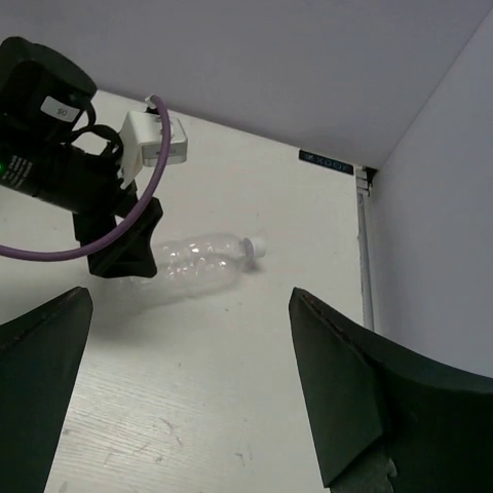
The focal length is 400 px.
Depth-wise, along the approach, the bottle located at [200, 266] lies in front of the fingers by 26.0 cm.
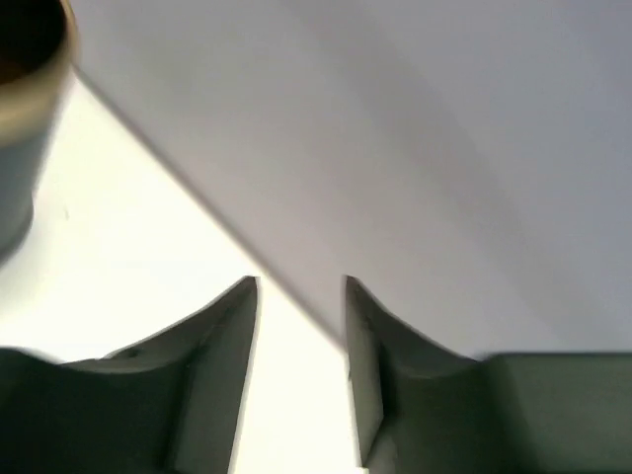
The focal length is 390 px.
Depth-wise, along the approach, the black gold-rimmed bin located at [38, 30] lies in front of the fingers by 24.7 cm.
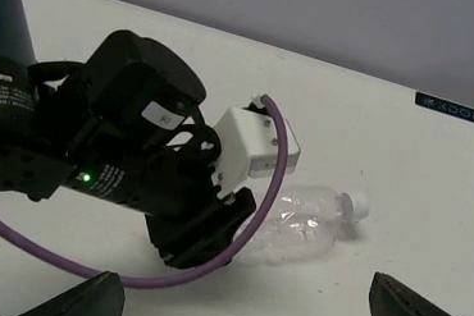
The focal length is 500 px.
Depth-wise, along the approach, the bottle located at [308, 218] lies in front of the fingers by 29.0 cm.
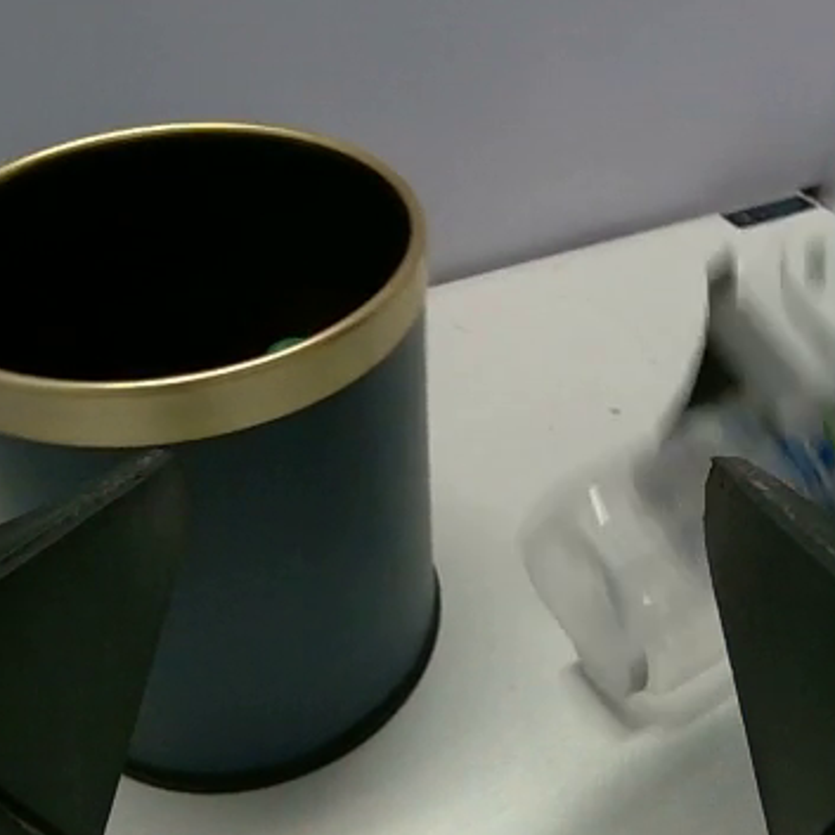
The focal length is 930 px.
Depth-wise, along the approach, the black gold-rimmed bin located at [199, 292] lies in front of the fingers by 28.3 cm.
